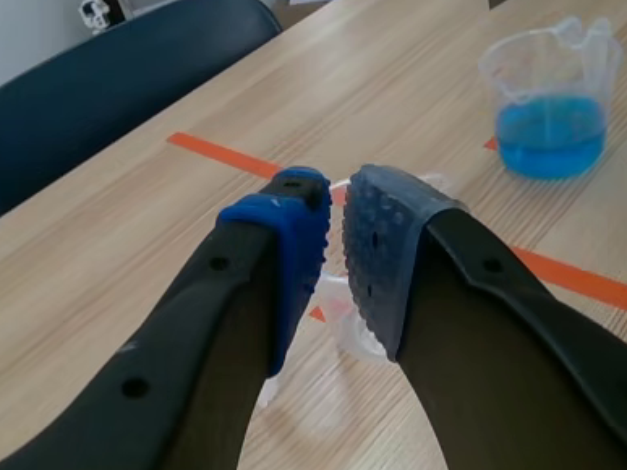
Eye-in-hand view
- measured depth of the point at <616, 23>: 65 cm
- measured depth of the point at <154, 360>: 9 cm
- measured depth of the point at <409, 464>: 34 cm
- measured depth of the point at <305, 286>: 14 cm
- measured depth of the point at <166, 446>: 8 cm
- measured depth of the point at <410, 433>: 35 cm
